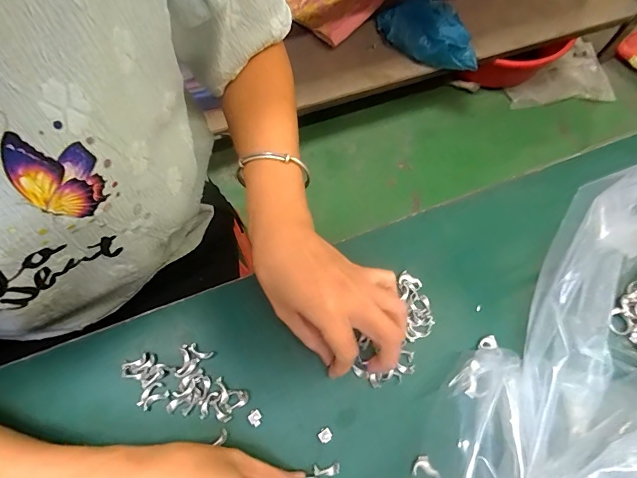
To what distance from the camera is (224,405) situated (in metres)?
0.285

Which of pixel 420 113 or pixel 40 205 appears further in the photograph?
pixel 420 113

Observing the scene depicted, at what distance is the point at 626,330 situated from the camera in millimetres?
311

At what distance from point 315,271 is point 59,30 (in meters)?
0.187

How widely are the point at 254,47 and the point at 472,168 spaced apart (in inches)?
41.49

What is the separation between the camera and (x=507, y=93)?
4.075ft

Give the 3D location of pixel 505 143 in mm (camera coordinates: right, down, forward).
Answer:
(609, -312, 1235)

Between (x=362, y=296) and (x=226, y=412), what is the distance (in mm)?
135

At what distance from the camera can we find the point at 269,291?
0.898ft

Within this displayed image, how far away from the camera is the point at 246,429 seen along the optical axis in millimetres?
281

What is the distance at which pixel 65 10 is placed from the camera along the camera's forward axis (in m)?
0.163

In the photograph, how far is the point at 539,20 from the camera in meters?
1.062

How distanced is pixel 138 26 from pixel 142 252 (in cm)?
16.2

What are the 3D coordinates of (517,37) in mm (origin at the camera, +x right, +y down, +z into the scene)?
(561, -570, 1068)

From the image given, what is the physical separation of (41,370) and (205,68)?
271mm

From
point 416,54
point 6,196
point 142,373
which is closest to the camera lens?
point 6,196

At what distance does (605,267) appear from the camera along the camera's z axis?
0.241 metres

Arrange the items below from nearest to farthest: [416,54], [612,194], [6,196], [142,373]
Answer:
[6,196]
[612,194]
[142,373]
[416,54]

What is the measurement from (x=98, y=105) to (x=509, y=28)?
120.4 cm

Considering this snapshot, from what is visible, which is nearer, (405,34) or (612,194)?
(612,194)

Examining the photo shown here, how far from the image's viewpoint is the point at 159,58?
0.224 metres

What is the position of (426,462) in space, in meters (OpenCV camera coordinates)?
(0.077, 0.160, 0.275)

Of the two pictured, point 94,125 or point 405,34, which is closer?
point 94,125
